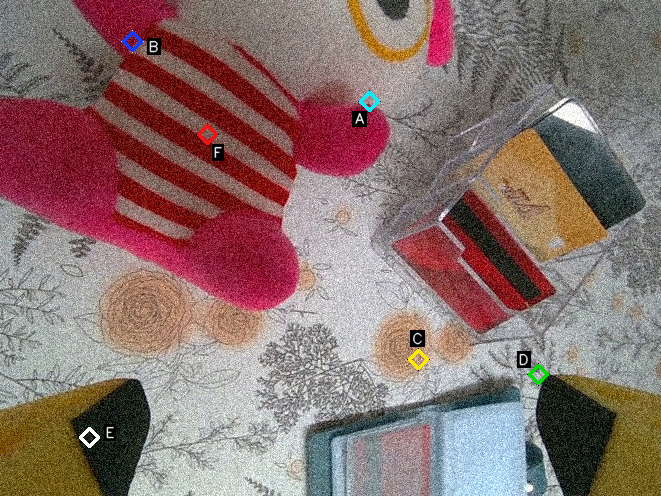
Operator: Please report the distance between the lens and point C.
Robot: Its depth is about 25 centimeters.
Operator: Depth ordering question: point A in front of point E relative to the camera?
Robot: No.
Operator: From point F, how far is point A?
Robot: Roughly 7 centimeters.
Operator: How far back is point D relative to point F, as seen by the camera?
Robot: I'd say 16 centimeters.
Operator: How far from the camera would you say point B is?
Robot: Roughly 14 centimeters.
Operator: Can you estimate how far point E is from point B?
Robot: Looks like 13 centimeters.
